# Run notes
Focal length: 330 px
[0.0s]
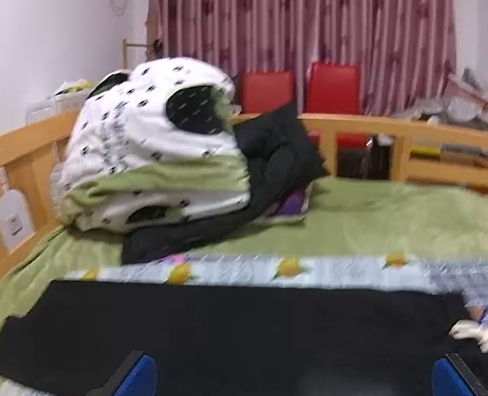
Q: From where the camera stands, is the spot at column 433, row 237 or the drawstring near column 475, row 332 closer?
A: the drawstring near column 475, row 332
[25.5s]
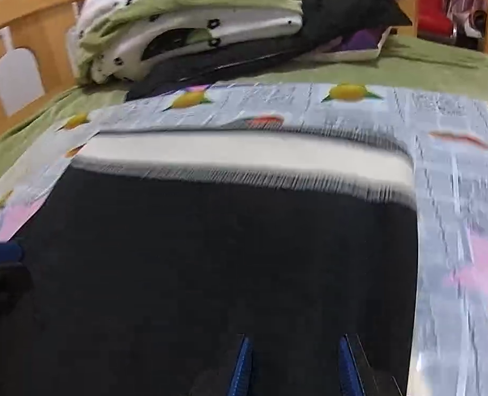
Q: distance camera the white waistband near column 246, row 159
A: about 206mm
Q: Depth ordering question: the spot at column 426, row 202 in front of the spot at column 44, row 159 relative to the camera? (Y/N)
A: Y
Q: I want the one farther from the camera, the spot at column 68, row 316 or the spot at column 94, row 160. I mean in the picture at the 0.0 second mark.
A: the spot at column 94, row 160
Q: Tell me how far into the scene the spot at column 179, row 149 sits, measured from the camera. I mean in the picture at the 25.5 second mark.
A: about 240mm
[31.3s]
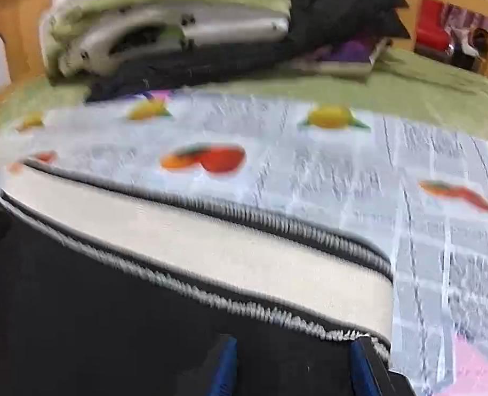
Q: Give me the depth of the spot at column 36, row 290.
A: about 155mm
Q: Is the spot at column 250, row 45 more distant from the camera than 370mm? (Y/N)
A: Y
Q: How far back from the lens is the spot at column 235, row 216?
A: about 144mm
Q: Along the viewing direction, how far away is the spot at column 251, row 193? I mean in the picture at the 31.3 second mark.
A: about 274mm
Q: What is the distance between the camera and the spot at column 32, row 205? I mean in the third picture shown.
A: about 197mm
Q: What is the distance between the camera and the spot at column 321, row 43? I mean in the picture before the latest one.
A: about 604mm
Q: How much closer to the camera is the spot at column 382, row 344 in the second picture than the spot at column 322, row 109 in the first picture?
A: 2076mm
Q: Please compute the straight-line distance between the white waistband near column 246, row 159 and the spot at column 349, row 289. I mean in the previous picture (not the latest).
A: about 107mm
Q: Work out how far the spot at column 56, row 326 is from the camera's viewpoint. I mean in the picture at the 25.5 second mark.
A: about 159mm
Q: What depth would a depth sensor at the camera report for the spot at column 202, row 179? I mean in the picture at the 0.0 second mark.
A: about 818mm
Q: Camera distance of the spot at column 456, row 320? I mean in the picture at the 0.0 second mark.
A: about 462mm
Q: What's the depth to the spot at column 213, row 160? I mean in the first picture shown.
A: about 830mm
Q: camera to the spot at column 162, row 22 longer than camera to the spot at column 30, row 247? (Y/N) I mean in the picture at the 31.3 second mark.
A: Y
